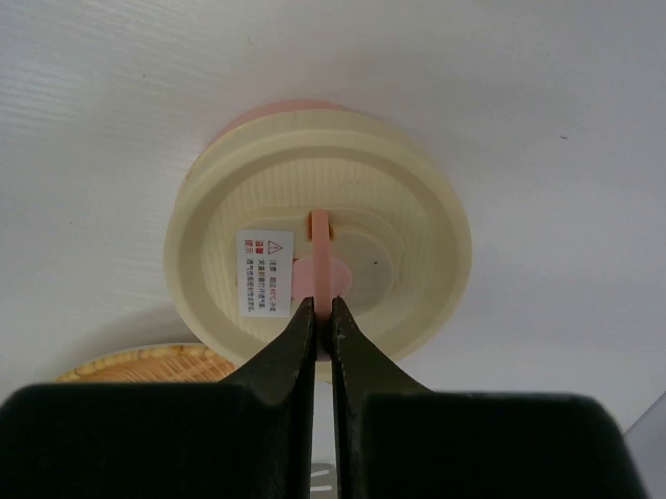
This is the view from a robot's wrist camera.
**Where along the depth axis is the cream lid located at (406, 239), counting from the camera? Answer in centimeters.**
14.9 cm

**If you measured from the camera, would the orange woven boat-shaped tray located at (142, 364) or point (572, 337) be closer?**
The orange woven boat-shaped tray located at (142, 364)

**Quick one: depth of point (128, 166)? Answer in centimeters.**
20.1 cm

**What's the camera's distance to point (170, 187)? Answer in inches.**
8.2 in

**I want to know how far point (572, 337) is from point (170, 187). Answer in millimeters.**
291 mm

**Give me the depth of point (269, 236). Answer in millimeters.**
148 mm

